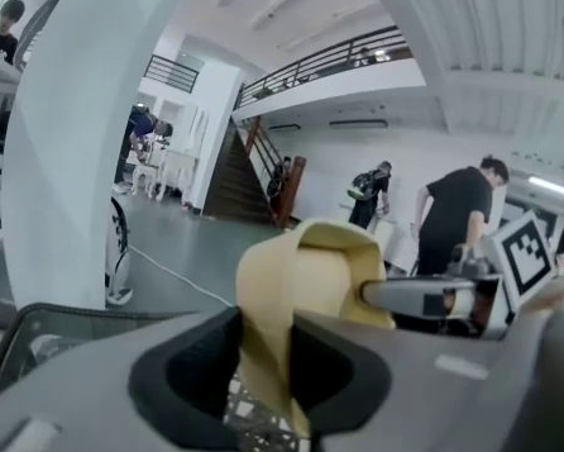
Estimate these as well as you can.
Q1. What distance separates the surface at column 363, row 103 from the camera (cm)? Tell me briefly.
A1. Roughly 300 cm.

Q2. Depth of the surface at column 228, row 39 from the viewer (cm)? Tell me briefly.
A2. Somewhere near 443 cm.

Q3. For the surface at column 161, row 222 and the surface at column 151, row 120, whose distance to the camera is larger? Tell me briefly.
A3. I'd go with the surface at column 151, row 120.

